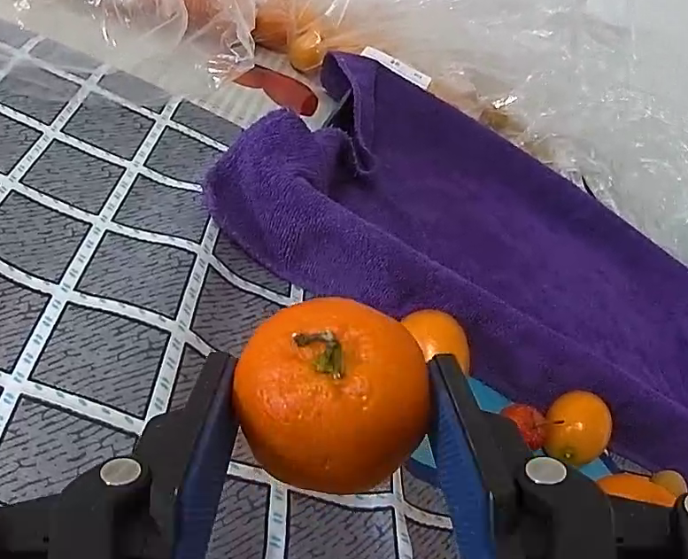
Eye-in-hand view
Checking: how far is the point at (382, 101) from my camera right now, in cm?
35.8 cm
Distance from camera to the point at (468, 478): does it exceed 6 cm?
yes
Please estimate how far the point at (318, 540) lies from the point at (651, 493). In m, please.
0.135 m
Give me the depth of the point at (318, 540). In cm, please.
14.9 cm
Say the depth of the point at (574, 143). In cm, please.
43.0 cm
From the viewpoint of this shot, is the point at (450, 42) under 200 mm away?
no
